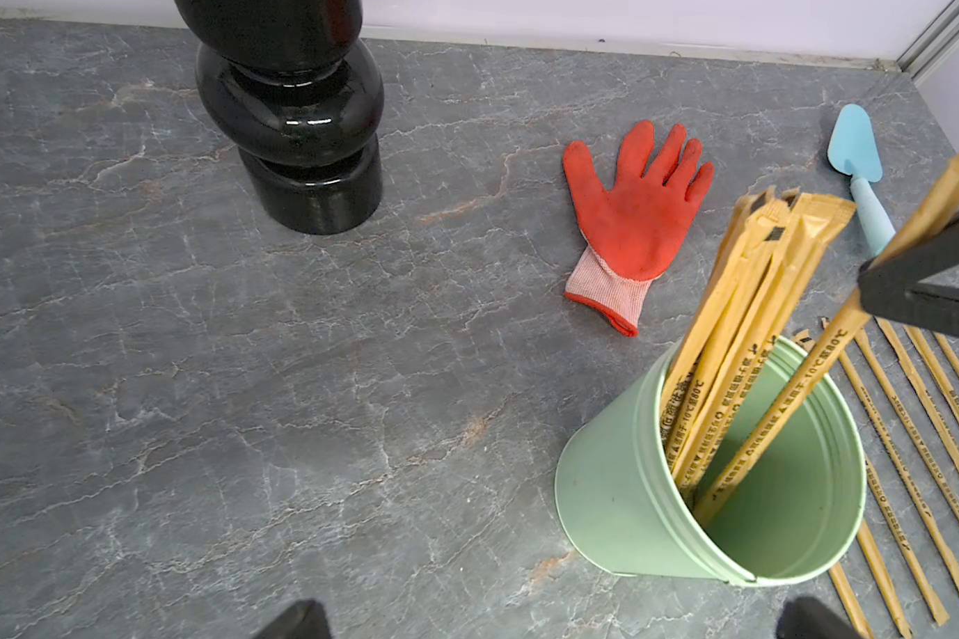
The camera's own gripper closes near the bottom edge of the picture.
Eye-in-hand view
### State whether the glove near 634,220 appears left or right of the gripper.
right

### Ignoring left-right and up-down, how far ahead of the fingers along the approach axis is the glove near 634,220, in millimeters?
366

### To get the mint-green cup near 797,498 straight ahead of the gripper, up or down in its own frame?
down

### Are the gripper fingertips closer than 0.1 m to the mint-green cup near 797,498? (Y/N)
N

